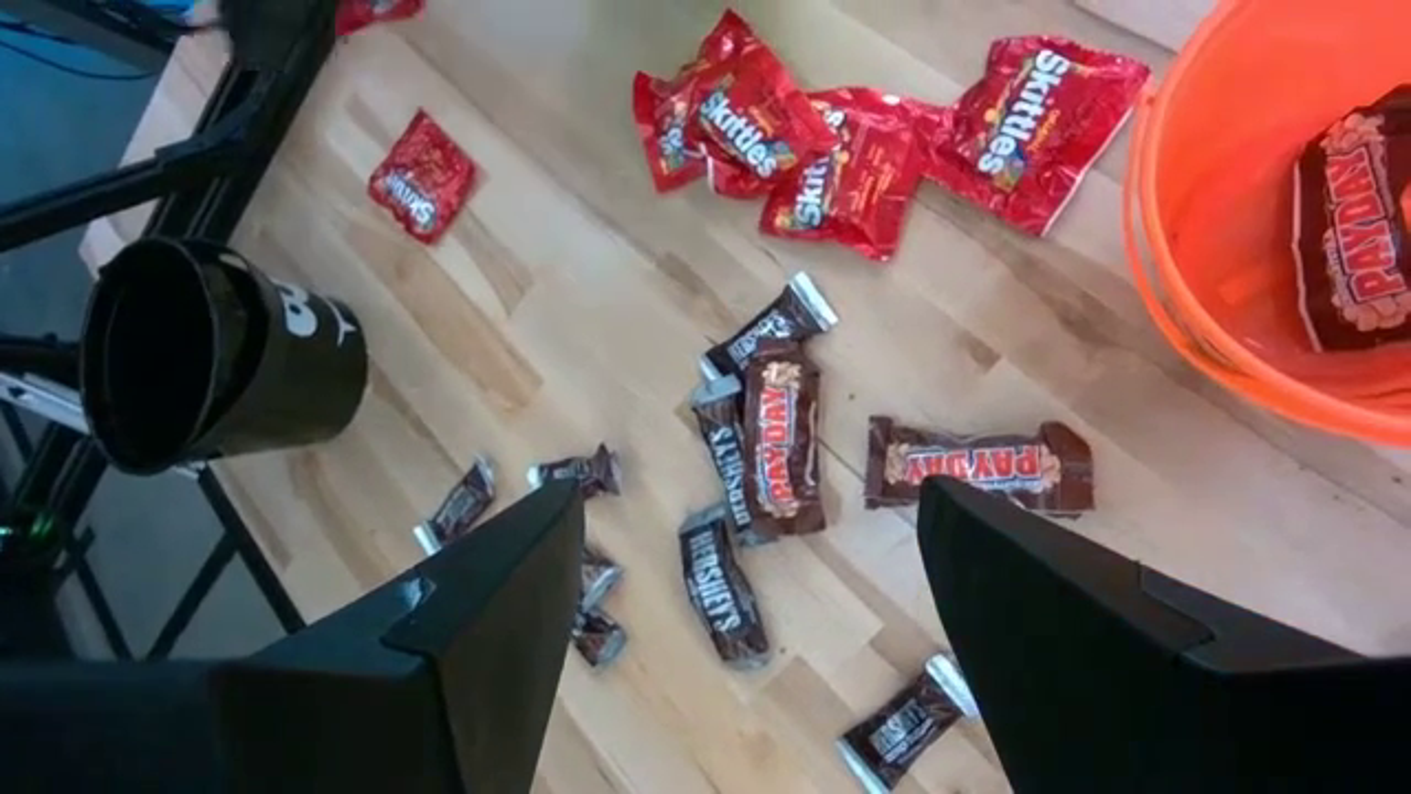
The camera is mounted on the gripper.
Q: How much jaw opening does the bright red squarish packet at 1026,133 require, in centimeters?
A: ~6.2 centimeters
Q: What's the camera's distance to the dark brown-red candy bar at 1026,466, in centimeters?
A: ~29.9 centimeters
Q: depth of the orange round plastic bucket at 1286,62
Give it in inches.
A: ~9.2 inches
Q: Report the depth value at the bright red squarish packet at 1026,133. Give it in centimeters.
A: ~31.4 centimeters
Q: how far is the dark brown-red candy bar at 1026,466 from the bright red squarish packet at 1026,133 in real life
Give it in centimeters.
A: ~14.7 centimeters
